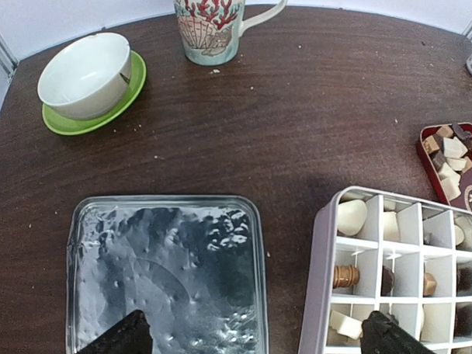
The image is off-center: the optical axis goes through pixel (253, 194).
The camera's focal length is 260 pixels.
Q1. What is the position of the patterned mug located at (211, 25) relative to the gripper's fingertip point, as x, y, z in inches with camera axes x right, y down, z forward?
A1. (-1.9, -9.6, 6.2)

